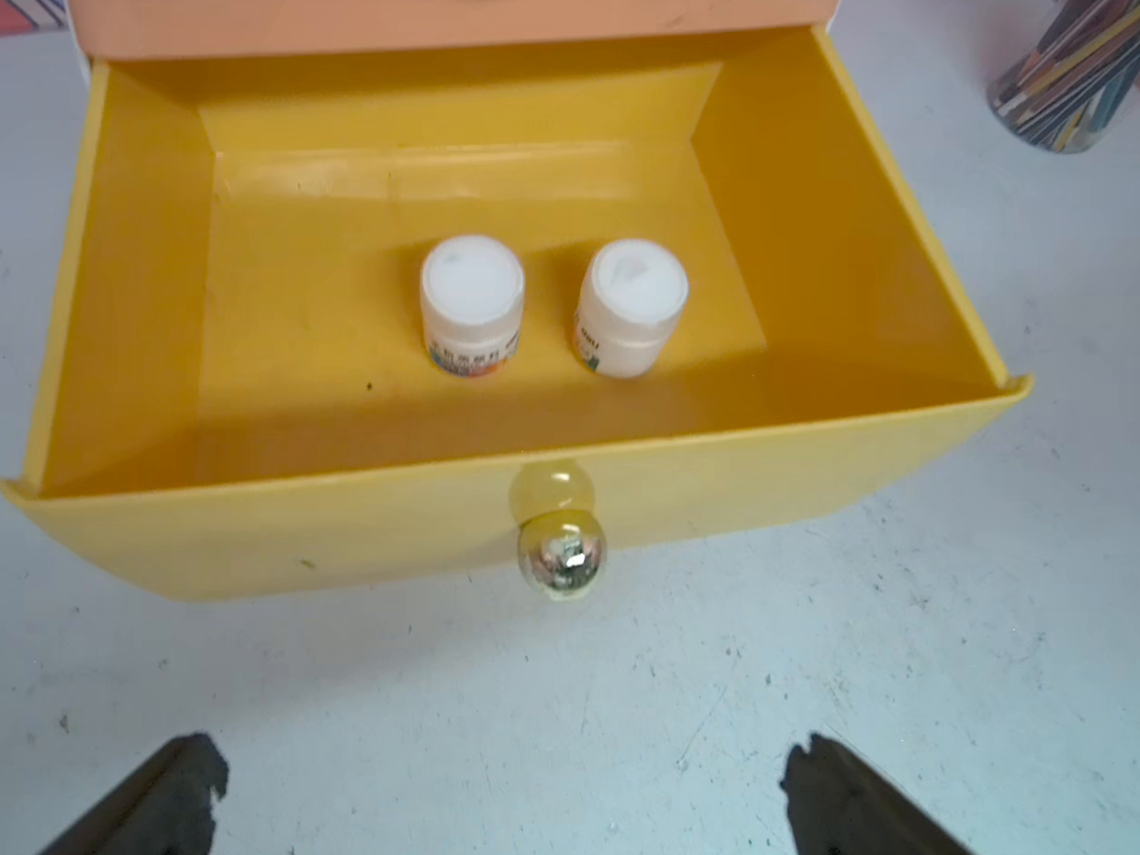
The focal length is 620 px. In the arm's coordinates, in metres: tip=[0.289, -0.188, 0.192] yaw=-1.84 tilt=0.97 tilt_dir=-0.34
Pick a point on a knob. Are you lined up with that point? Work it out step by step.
Knob: pixel (561, 566)
Going straight down, the gripper lands at: (453, 776)
Gap right in the image ≈ 0.019 m
Gap up in the image ≈ 0.043 m
Image right, in the arm's axes = (cos(yaw), sin(yaw)) = (cos(-1.84), sin(-1.84)) = (-0.266, -0.964)
Image up, in the arm's axes = (-sin(yaw), cos(yaw)) = (0.964, -0.266)
Move = gap right × image right + gap up × image up = 0.019 × (-0.266, -0.964) + 0.043 × (0.964, -0.266) = (0.036, -0.030) m
Goal = tip + move = (0.289, -0.188) + (0.036, -0.030) = (0.325, -0.218) m
Distance to move = √(0.036² + (-0.030)²) = 0.047 m
Lined up (within 0.02 m)? 0.047 ≥ 0.02, so no
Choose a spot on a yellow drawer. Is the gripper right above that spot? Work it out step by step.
Yellow drawer: pixel (281, 543)
Going straight down, the gripper lands at: (453, 776)
Gap right in the image ≈ -0.048 m
Gap up in the image ≈ 0.046 m
Image right, in the arm's axes = (cos(yaw), sin(yaw)) = (cos(-1.84), sin(-1.84)) = (-0.266, -0.964)
Image up, in the arm's axes = (-sin(yaw), cos(yaw)) = (0.964, -0.266)
Move = gap right × image right + gap up × image up = -0.048 × (-0.266, -0.964) + 0.046 × (0.964, -0.266) = (0.057, 0.034) m
Goal = tip + move = (0.289, -0.188) + (0.057, 0.034) = (0.346, -0.154) m
Distance to move = √(0.057² + 0.034²) = 0.066 m
Lined up (within 0.02 m)? 0.066 ≥ 0.02, so no
